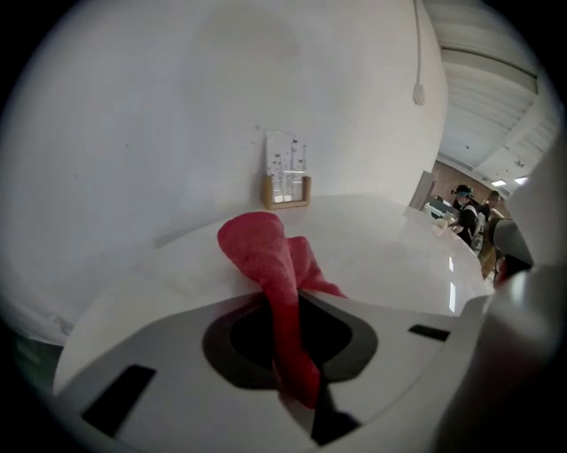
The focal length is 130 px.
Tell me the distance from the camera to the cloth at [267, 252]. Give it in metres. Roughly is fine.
0.10
